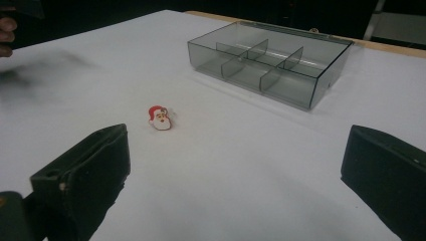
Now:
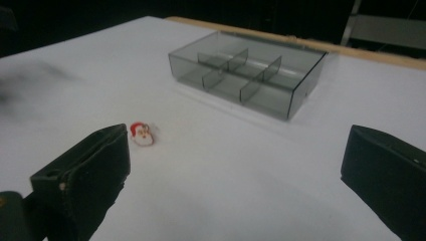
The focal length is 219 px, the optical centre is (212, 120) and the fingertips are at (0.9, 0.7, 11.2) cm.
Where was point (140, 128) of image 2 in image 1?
[159, 111]
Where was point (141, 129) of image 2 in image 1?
[159, 112]
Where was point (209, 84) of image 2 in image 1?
[228, 74]
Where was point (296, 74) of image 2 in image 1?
[318, 65]
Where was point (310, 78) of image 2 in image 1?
[333, 70]
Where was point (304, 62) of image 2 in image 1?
[327, 54]
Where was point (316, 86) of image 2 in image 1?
[340, 78]
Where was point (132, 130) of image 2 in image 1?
[150, 113]
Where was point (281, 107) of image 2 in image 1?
[303, 97]
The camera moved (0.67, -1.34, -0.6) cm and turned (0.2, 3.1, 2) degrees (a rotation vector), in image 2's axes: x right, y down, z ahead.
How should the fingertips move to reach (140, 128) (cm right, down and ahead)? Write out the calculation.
In image 1: (159, 111)
Lens distortion: small
Corrected for the turn = (159, 111) rotated by (-0.2, -3.1, -2) degrees = (146, 114)
Shift in y = 114 − 128 = -14 px
Pixels from centre = 114 − 120 = -6 px
Depth = (focal length × move down − pixels from centre × move ahead) / shift = (219 × (-1.34) − (-6) × (-0.6)) / (-14) = (-293.46 − 3.6) / (-14) = -297.06 / (-14) = 21.2 cm
Right of the camera = (x − centre x) × depth / focal length = (140 − 212) × 21.2 / 219 = -7.0 cm
Down from the camera = (y − centre y) × depth / focal length = (128 − 120) × 21.2 / 219 = 0.8 cm
Offset = (right, down, depth) − fingertips = (-7.0, 0.8, 21.2) − (0.9, 0.7, 11.2) = (-7.9, 0.1, 10.0) cm
Would closing now pinch that exact spot? no
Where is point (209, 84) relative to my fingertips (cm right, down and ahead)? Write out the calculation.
In image 1: (228, 74)
Lens distortion: small, but the point shifts too little to triangulate reliably
Depth by eye ≈ 29.4 cm
Right of the camera = (x − centre x) × depth / focal length = (209 − 212) × 29.4 / 219 = -0.4 cm
Down from the camera = (y − centre y) × depth / focal length = (84 − 120) × 29.4 / 219 = -4.8 cm
Offset = (right, down, depth) − fingertips = (-0.4, -4.8, 29.4) − (0.9, 0.7, 11.2) = (-1.3, -5.5, 18.2) cm
Would closing now pinch that exact spot? no
